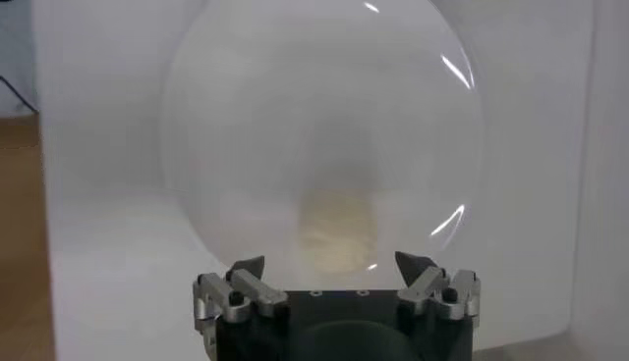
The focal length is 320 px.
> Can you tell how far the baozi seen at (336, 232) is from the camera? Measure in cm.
Around 32.9 cm.
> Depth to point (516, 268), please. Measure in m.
Around 0.396 m.
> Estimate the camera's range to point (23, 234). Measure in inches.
Around 36.1 in.
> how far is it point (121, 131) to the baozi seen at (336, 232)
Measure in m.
Around 0.216 m.
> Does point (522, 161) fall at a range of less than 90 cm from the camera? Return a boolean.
True
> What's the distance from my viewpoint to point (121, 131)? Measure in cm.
Around 27.4 cm.
